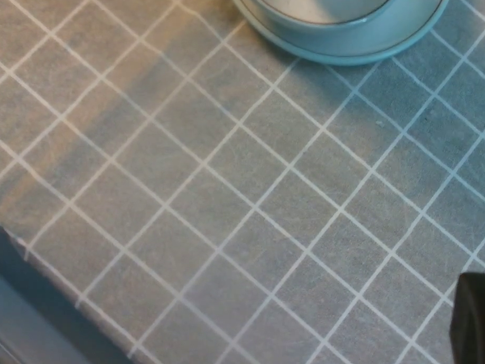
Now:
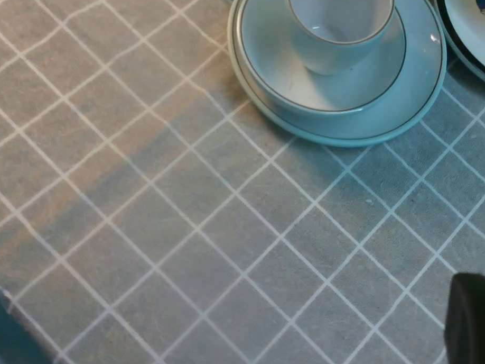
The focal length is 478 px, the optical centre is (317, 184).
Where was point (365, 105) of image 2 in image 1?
[369, 15]
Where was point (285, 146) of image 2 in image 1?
[287, 70]
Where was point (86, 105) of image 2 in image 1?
[75, 39]
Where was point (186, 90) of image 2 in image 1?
[177, 15]
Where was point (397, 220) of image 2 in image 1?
[410, 140]
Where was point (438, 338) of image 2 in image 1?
[457, 258]
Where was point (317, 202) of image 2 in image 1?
[325, 128]
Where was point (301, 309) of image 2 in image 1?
[316, 238]
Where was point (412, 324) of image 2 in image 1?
[429, 245]
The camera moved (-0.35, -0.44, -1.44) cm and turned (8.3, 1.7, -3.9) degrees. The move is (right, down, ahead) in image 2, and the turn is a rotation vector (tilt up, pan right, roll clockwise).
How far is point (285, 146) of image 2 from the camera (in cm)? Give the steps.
Same point in image 1: (287, 70)
Lens distortion: small
Corrected for the turn = (287, 70) rotated by (-8.3, -1.7, 3.9) degrees = (279, 139)
Disparity in y = 139 - 146 = -7 px, too small to triangulate
Estimated depth ~ 38.5 cm
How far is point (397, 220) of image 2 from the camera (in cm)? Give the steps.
Same point in image 1: (410, 140)
Lens distortion: small
Corrected for the turn = (410, 140) rotated by (-8.3, -1.7, 3.9) degrees = (396, 215)
Disparity in y = 215 - 220 = -5 px, too small to triangulate
Estimated depth ~ 38.4 cm
